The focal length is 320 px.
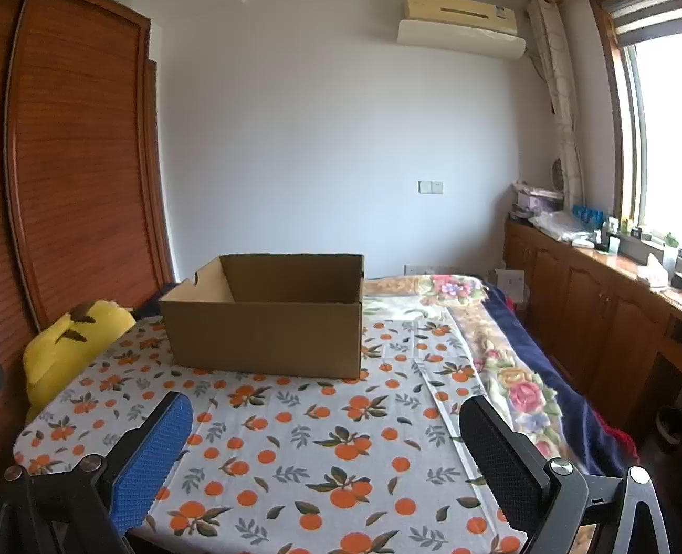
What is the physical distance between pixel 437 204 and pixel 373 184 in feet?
1.534

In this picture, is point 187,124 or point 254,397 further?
point 187,124

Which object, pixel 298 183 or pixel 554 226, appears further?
pixel 298 183

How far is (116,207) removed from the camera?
0.990m

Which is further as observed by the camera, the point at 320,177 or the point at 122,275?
the point at 320,177

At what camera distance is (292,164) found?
210.4 cm

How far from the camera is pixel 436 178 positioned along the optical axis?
2.089m

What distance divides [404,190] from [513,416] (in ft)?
5.683

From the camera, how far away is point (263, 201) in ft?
7.193

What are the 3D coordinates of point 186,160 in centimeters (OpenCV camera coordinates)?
(-113.2, -88.3, 209.6)

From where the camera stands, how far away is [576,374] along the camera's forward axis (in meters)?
1.264

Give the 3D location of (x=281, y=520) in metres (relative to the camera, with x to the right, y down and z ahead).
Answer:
(-0.054, 0.226, 0.235)

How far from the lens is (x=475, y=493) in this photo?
254mm

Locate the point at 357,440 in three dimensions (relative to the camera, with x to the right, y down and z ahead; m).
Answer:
(0.021, 0.189, 0.341)

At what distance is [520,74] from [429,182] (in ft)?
3.829

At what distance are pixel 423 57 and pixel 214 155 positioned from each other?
5.348 ft

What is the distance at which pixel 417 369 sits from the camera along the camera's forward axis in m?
0.469

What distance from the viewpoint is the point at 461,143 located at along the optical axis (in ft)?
6.544

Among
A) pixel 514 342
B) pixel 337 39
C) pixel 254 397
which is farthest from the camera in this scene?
pixel 337 39

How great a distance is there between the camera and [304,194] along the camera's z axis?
216.8 centimetres

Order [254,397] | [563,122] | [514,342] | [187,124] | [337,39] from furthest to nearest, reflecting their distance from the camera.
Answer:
[187,124], [337,39], [563,122], [514,342], [254,397]

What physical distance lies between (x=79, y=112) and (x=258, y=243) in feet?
5.387

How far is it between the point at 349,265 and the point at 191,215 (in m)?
2.024
